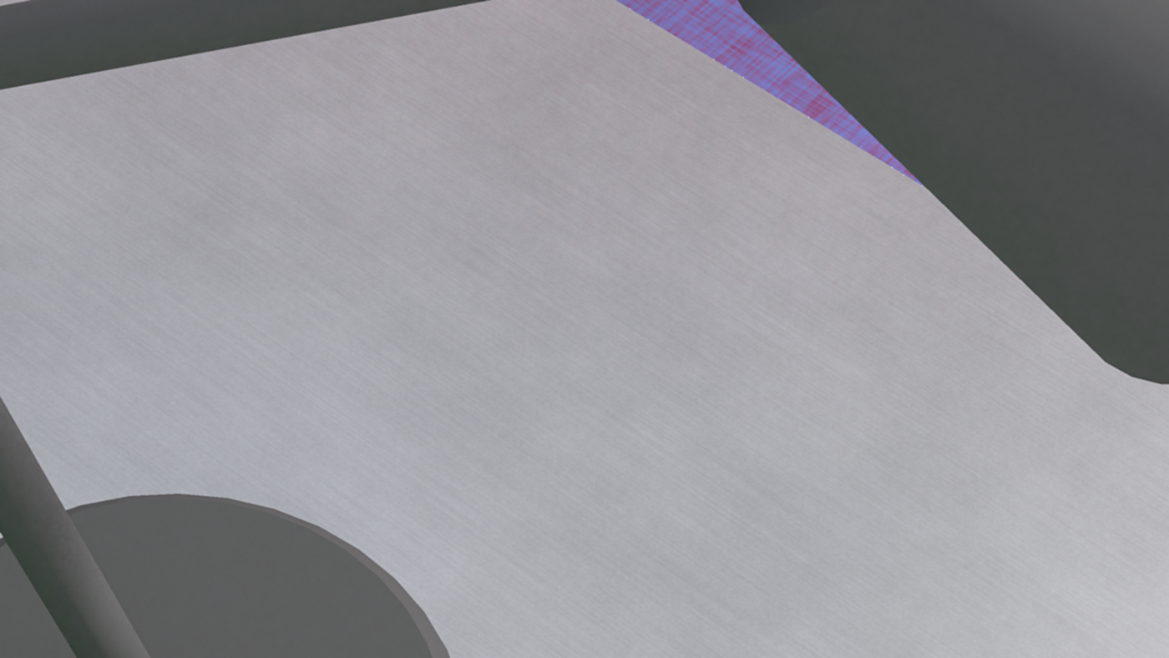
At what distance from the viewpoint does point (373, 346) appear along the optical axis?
24.78 inches

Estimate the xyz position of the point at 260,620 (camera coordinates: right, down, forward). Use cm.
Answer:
(-6.6, 5.9, 55.4)

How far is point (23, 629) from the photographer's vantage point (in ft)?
1.79

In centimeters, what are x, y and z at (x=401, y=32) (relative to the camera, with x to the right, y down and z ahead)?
(-4.7, -7.6, 70.0)

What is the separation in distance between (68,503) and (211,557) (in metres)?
0.04

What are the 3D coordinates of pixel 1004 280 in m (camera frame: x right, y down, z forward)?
(0.103, -0.012, 0.669)

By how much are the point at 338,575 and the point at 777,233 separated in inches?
6.40

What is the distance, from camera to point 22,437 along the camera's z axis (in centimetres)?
46.9

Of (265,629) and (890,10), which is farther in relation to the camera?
(265,629)

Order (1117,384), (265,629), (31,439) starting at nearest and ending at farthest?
(265,629) < (31,439) < (1117,384)

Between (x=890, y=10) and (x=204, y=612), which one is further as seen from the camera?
(x=204, y=612)

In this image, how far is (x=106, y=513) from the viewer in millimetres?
567

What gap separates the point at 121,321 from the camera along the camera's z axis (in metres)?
0.62

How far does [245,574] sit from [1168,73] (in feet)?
0.81

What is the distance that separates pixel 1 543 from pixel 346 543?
7.1 centimetres

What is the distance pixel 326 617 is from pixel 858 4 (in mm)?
227

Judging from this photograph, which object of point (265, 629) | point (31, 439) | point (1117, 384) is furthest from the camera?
point (1117, 384)

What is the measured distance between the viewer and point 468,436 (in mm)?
616

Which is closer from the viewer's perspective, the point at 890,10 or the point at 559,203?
the point at 890,10

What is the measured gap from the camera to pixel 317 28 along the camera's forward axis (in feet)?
1.29

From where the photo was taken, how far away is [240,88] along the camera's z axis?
26.73 inches

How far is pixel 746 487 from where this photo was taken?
2.022 feet

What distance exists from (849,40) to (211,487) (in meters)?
0.26
